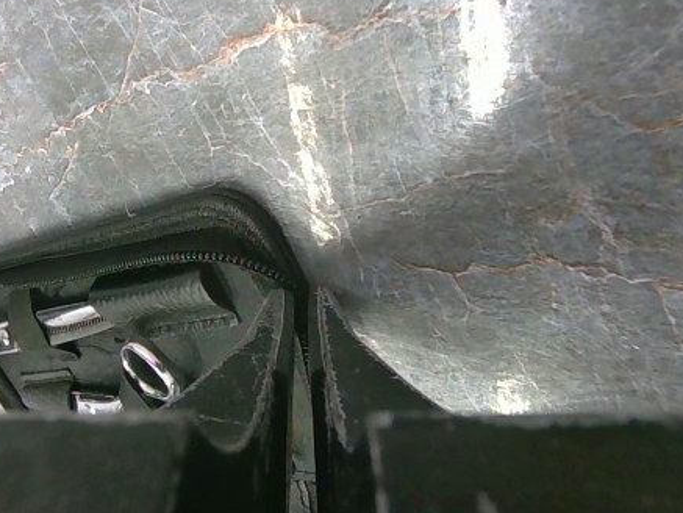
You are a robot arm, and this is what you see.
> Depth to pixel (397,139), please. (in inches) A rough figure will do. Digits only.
5
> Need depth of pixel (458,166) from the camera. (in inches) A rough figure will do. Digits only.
4
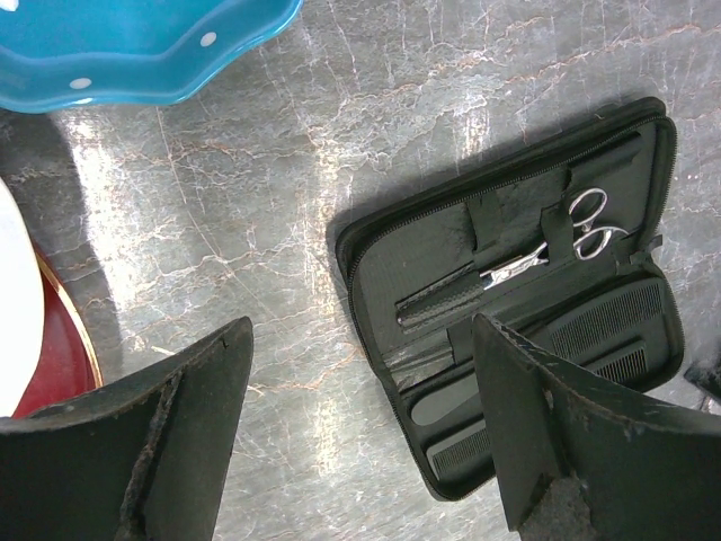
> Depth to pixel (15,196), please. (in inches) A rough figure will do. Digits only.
7
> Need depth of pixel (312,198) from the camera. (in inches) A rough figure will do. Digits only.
9
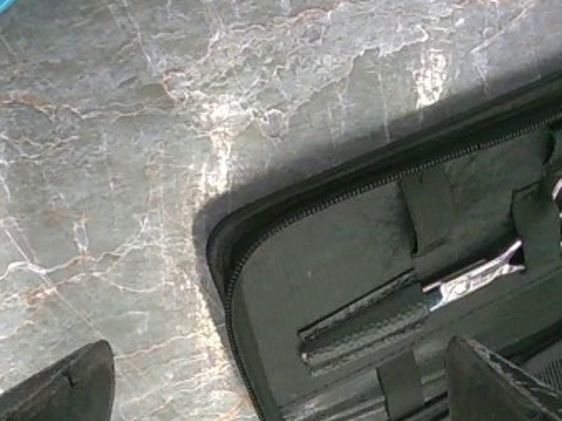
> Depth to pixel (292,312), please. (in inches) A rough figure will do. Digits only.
10
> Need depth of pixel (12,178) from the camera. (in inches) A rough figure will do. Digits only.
8
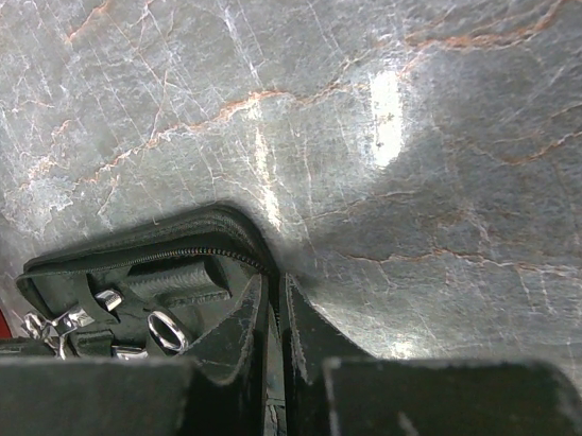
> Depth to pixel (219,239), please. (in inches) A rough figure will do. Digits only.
6
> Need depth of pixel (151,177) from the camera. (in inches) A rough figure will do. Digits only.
7
